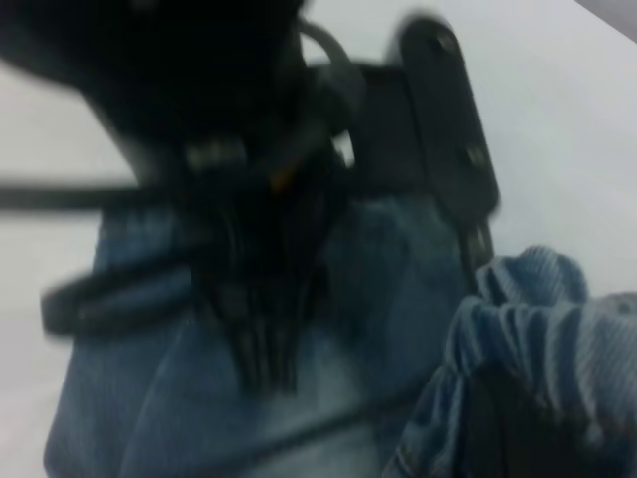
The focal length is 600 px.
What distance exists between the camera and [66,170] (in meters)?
0.398

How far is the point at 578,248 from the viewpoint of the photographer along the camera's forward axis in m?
0.332

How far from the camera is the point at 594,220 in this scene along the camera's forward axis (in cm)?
33.5

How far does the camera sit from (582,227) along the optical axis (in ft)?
1.098

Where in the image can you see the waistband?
(537, 319)

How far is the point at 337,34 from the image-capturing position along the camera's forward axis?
16.14 inches

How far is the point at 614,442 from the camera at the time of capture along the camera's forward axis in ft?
0.332
